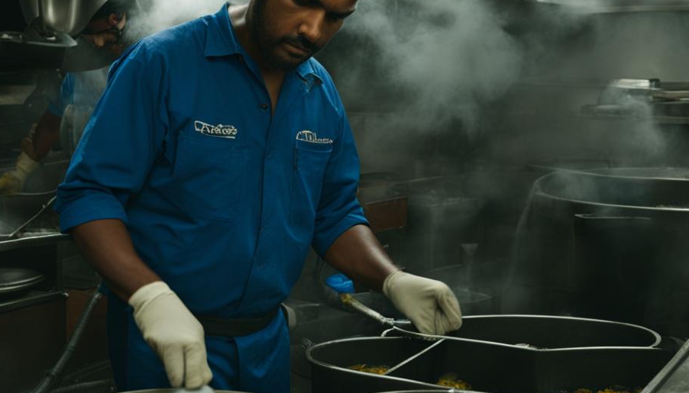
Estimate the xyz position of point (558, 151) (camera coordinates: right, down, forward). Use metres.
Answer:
(1.62, -0.34, 6.81)

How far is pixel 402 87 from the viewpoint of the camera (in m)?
5.76

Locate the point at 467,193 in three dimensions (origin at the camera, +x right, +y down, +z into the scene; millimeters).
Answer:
(732, -18, 5332)

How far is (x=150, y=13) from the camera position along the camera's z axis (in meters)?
4.42

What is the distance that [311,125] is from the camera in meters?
2.00

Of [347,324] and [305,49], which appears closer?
[305,49]

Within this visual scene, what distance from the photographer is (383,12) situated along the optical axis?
5175mm

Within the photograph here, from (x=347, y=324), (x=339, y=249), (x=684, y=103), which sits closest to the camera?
(x=339, y=249)

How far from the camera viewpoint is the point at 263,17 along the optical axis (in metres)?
1.80

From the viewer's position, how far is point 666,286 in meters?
3.02

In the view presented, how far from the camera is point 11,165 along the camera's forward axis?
4.42 metres

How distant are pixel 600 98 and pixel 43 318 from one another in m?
4.04

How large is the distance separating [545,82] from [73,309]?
407 centimetres

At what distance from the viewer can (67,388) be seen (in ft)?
12.5

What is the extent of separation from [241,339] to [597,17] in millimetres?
5418

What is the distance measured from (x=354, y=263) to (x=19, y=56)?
2385 millimetres

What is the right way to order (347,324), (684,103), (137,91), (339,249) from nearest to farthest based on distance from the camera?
(137,91)
(339,249)
(347,324)
(684,103)

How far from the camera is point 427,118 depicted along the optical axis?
20.1 ft

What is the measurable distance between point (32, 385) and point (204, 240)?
7.66 ft

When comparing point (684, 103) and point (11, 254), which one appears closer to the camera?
point (11, 254)

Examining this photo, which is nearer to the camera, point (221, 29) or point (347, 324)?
point (221, 29)

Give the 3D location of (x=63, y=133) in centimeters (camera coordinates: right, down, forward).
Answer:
(-149, -34, 461)

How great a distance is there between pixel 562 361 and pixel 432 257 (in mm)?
3129
